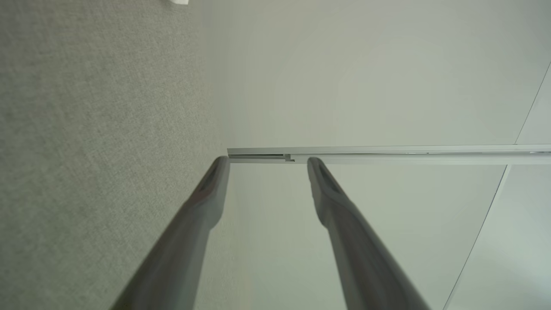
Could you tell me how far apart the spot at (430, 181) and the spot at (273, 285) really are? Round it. I'd say 91 cm.
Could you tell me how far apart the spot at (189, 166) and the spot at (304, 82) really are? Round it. I'd say 49 cm.
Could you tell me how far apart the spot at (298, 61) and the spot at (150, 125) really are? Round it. I'd say 52 cm.
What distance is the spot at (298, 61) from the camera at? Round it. Approximately 62 cm.
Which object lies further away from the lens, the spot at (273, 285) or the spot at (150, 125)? The spot at (273, 285) is more distant.
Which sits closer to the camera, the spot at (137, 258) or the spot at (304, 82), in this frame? Pretty sure it's the spot at (137, 258).
